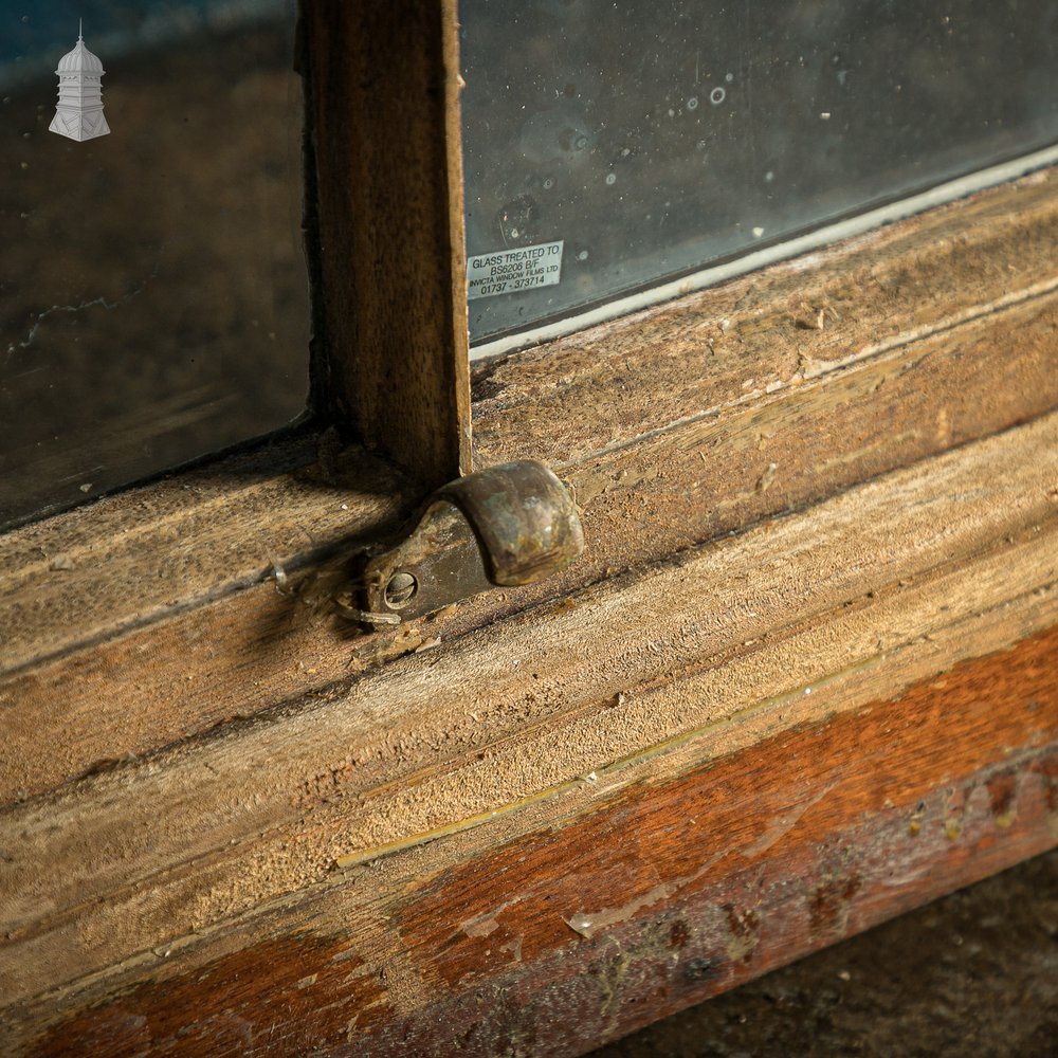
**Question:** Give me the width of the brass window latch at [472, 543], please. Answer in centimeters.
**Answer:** 3 cm

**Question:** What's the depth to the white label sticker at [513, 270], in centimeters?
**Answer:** 54 cm

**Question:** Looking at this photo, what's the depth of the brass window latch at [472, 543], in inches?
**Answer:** 19 in

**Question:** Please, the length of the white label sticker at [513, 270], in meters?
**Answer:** 0.03 m

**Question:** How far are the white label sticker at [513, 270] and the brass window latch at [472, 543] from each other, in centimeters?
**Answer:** 9 cm

